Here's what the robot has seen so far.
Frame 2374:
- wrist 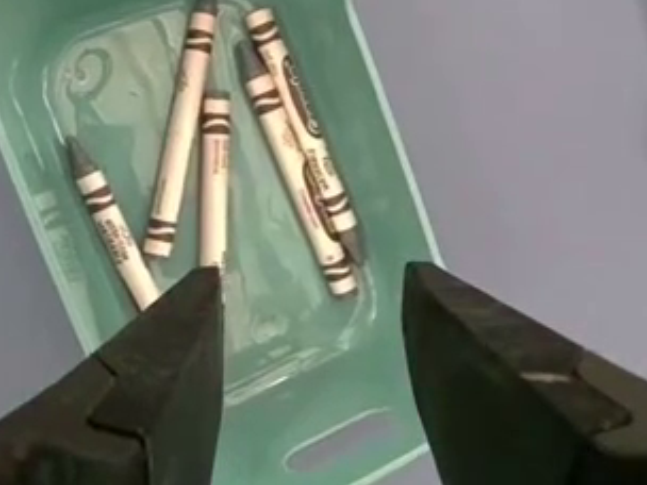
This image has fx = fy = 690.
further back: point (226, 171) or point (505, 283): Point (505, 283)
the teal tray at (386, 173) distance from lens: 9 inches
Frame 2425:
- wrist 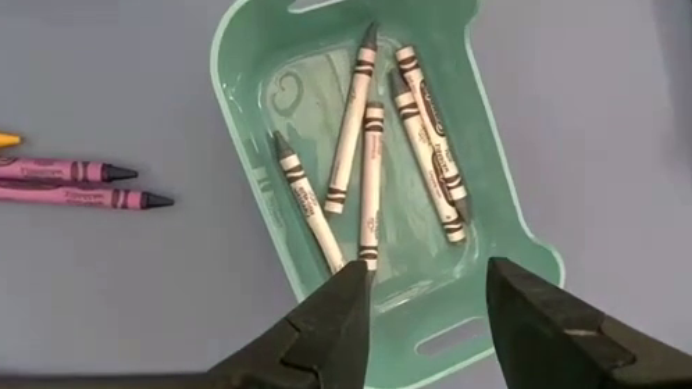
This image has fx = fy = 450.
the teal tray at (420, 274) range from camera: 9 inches
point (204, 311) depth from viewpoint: 9 inches
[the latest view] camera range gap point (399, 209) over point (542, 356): 6 inches
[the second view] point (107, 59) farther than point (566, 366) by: 5 inches
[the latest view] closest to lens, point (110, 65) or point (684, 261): Point (110, 65)
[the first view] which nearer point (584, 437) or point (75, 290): Point (584, 437)
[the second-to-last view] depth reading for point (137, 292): 8 inches
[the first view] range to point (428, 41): 10 inches
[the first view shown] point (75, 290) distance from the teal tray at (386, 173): 4 inches
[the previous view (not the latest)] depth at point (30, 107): 8 inches
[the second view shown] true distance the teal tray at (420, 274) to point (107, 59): 7 inches
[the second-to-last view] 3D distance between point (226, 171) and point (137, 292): 2 inches
